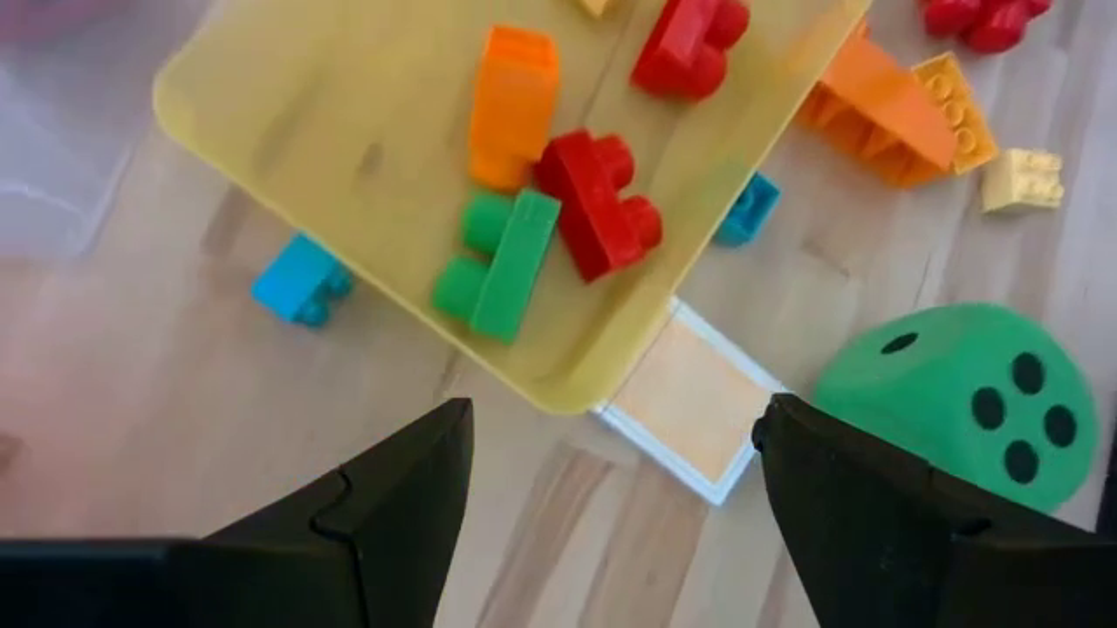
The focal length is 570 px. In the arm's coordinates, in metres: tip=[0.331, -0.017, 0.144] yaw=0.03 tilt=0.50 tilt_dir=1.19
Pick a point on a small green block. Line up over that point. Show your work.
Small green block: at (482, 293)
Where the gripper would land: (513, 398)
Error right in the picture ≈ -0.018 m
Error up in the picture ≈ 0.044 m
Picture right, in the arm's axes = (cos(yaw), sin(yaw)) = (cos(0.03), sin(0.03)) = (1.000, 0.030)
Picture up, in the arm's axes = (-sin(yaw), cos(yaw)) = (-0.030, 1.000)
Move = error right × picture right + error up × picture up = -0.018 × (1.000, 0.030) + 0.044 × (-0.030, 1.000) = (-0.019, 0.043) m
Goal = tip + move = (0.331, -0.017) + (-0.019, 0.043) = (0.312, 0.026) m
Distance to move = √((-0.019)² + 0.043²) = 0.047 m
Lined up before the move (within 0.02 m)? 0.047 ≥ 0.02, so no
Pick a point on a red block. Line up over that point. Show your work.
Red block: at (611, 227)
Where the gripper would land: (513, 398)
Error right in the picture ≈ 0.037 m
Error up in the picture ≈ 0.074 m
Picture right, in the arm's axes = (cos(yaw), sin(yaw)) = (cos(0.03), sin(0.03)) = (1.000, 0.030)
Picture up, in the arm's axes = (-sin(yaw), cos(yaw)) = (-0.030, 1.000)
Move = error right × picture right + error up × picture up = 0.037 × (1.000, 0.030) + 0.074 × (-0.030, 1.000) = (0.035, 0.075) m
Goal = tip + move = (0.331, -0.017) + (0.035, 0.075) = (0.366, 0.058) m
Distance to move = √(0.035² + 0.075²) = 0.083 m
Lined up before the move (within 0.02 m)? 0.083 ≥ 0.02, so no
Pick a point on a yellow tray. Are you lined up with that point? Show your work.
Yellow tray: at (316, 88)
Where the gripper would land: (513, 398)
Error right in the picture ≈ -0.092 m
Error up in the picture ≈ 0.143 m
Picture right, in the arm's axes = (cos(yaw), sin(yaw)) = (cos(0.03), sin(0.03)) = (1.000, 0.030)
Picture up, in the arm's axes = (-sin(yaw), cos(yaw)) = (-0.030, 1.000)
Move = error right × picture right + error up × picture up = -0.092 × (1.000, 0.030) + 0.143 × (-0.030, 1.000) = (-0.096, 0.140) m
Goal = tip + move = (0.331, -0.017) + (-0.096, 0.140) = (0.235, 0.123) m
Distance to move = √((-0.096)² + 0.140²) = 0.170 m
Lined up (within 0.02 m)? 0.170 ≥ 0.02, so no
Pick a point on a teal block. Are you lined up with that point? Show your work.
Teal block: at (304, 279)
Where the gripper would land: (513, 398)
Error right in the picture ≈ -0.087 m
Error up in the picture ≈ 0.048 m
Picture right, in the arm's axes = (cos(yaw), sin(yaw)) = (cos(0.03), sin(0.03)) = (1.000, 0.030)
Picture up, in the arm's axes = (-sin(yaw), cos(yaw)) = (-0.030, 1.000)
Move = error right × picture right + error up × picture up = -0.087 × (1.000, 0.030) + 0.048 × (-0.030, 1.000) = (-0.088, 0.045) m
Goal = tip + move = (0.331, -0.017) + (-0.088, 0.045) = (0.243, 0.028) m
Distance to move = √((-0.088)² + 0.045²) = 0.099 m
Lined up (within 0.02 m)? 0.099 ≥ 0.02, so no
